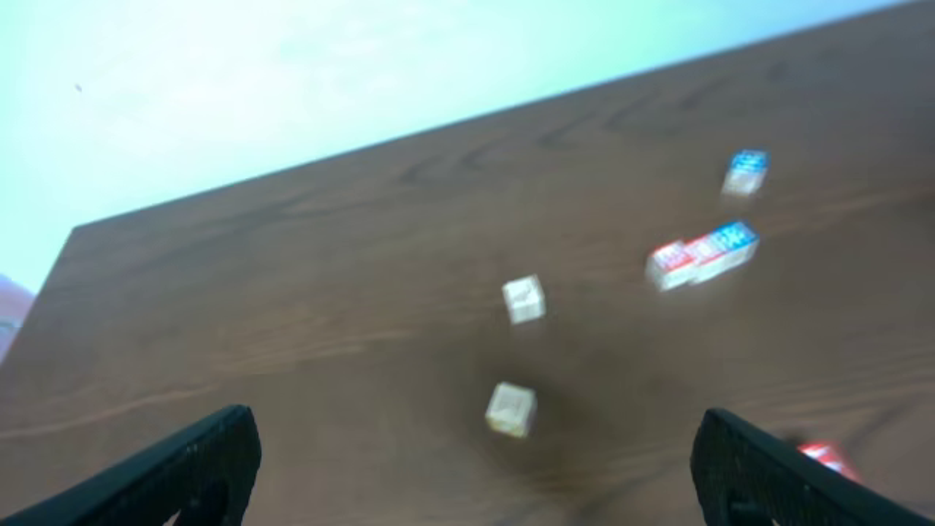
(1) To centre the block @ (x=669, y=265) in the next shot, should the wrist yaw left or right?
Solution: Right.
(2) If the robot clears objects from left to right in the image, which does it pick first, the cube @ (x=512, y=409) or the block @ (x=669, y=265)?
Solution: The cube.
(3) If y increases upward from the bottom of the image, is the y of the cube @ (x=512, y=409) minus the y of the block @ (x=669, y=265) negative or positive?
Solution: Negative.
